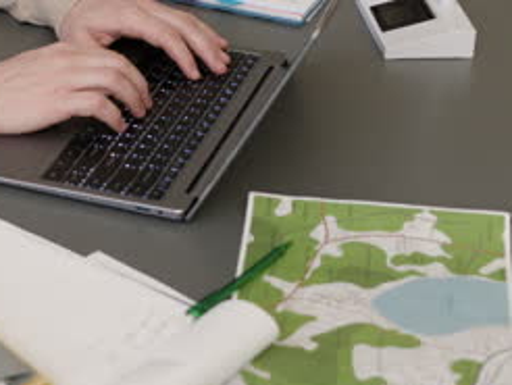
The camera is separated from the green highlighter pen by 1.53 m.
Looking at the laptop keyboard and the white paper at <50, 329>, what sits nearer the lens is the white paper.
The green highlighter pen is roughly 0.01 m across.
